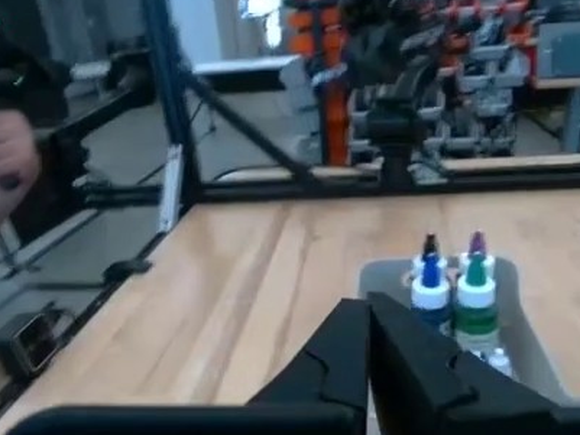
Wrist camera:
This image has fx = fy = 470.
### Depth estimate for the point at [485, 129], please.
7.2 feet

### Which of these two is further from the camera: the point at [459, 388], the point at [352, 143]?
the point at [352, 143]

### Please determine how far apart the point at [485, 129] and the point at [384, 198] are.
5.5 feet

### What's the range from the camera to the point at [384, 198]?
2.5 feet

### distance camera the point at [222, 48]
15.9 feet

